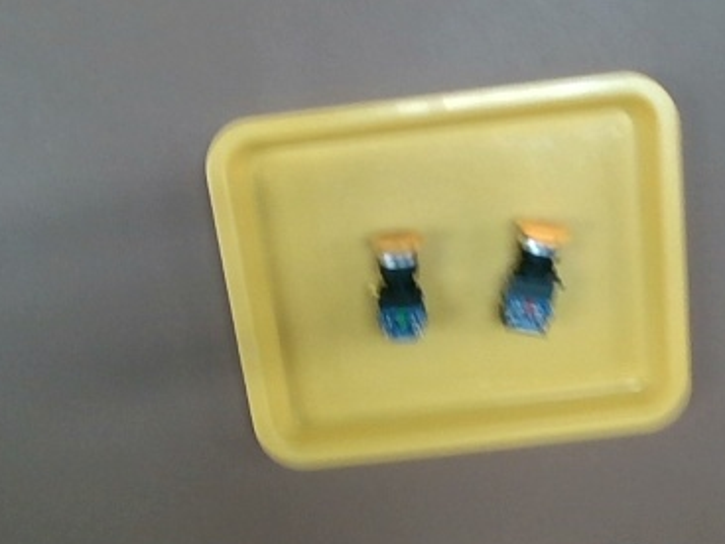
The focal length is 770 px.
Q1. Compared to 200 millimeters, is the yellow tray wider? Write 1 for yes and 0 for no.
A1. 1

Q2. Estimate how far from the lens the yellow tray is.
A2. 562 millimeters.

